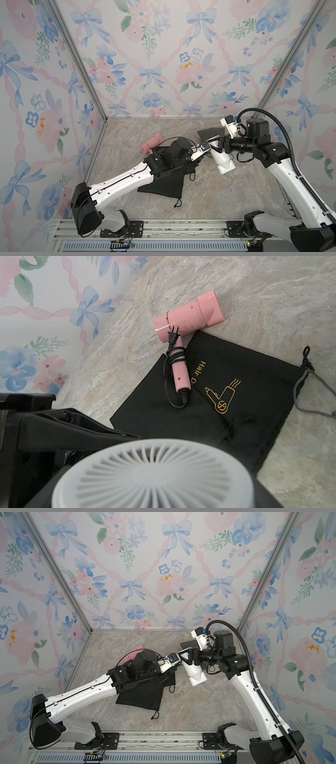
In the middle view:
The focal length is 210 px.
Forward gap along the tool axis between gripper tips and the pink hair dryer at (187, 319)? Approximately 43.5 cm
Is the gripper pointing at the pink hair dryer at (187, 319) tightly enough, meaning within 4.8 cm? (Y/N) N
